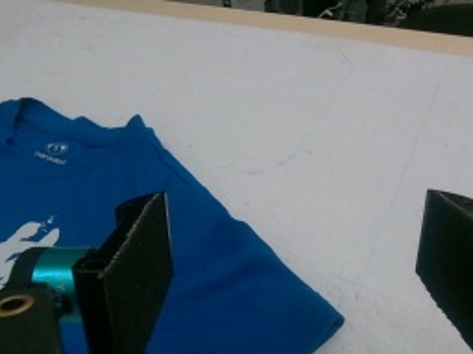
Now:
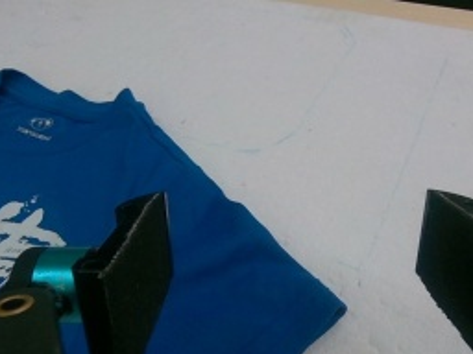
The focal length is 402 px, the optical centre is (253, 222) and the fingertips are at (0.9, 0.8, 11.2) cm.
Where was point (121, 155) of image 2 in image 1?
[132, 178]
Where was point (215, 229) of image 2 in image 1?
[219, 246]
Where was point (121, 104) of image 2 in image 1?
[132, 129]
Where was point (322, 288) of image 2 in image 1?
[321, 301]
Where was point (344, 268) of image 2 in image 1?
[342, 282]
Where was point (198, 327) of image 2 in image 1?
[203, 339]
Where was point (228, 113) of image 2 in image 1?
[232, 137]
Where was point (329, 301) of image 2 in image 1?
[328, 313]
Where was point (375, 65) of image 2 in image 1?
[371, 90]
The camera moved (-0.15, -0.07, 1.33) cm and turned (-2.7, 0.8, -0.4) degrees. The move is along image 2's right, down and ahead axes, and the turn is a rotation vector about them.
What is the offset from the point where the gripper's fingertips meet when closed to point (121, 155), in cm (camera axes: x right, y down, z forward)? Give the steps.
Same point in image 1: (132, 178)
Lens distortion: small
Without the rotation = (132, 178) rotated by (2.7, -0.8, 0.4) degrees = (125, 158)
Disparity in x = 125 − 121 = 4 px, too small to triangulate
Depth ≈ 24.8 cm
Right of the camera = (x − centre x) × depth / focal length = (121 − 253) × 24.8 / 402 = -8.1 cm
Down from the camera = (y − centre y) × depth / focal length = (155 − 222) × 24.8 / 402 = -4.1 cm
Offset = (right, down, depth) − fingertips = (-8.1, -4.1, 24.8) − (0.9, 0.8, 11.2) = (-9.0, -4.9, 13.6) cm
Between the fingers? no
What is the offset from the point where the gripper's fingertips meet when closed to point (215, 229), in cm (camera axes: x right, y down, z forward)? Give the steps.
Same point in image 1: (219, 246)
Lens distortion: small
Without the rotation = (219, 246) rotated by (2.7, -0.8, 0.4) degrees = (213, 227)
Disparity in x = 213 − 215 = -2 px, too small to triangulate
Depth ≈ 20.8 cm
Right of the camera = (x − centre x) × depth / focal length = (215 − 253) × 20.8 / 402 = -2.0 cm
Down from the camera = (y − centre y) × depth / focal length = (229 − 222) × 20.8 / 402 = 0.4 cm
Offset = (right, down, depth) − fingertips = (-2.0, 0.4, 20.8) − (0.9, 0.8, 11.2) = (-2.9, -0.4, 9.6) cm
Between the fingers? no
